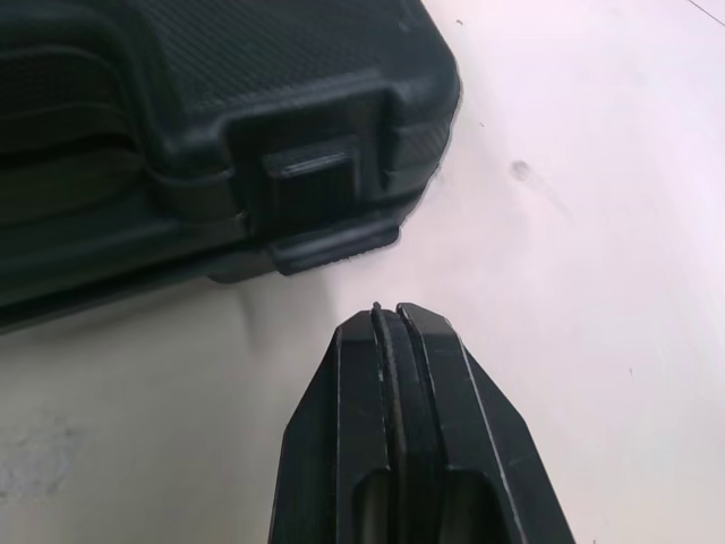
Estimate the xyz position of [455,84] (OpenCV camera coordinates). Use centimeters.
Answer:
(1.7, -3.4, 8.0)

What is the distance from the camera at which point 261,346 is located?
11.6cm

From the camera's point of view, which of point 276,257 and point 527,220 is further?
point 527,220

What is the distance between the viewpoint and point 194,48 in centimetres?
7.1

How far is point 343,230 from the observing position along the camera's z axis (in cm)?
9.7

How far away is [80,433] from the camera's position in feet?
0.35

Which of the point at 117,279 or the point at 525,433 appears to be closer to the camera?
the point at 525,433

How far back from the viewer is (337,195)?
0.286ft

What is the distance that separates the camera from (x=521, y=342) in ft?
0.42

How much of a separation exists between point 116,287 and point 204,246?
0.02 m

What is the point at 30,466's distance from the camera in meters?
0.10

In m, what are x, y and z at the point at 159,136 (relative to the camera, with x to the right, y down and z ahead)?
(-0.031, -0.021, 0.068)

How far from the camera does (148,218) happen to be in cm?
8.3

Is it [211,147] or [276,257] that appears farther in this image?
[276,257]

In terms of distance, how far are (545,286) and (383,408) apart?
9.2cm

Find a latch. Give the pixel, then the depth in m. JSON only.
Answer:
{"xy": [312, 180], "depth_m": 0.081}

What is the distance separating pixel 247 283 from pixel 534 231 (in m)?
0.09
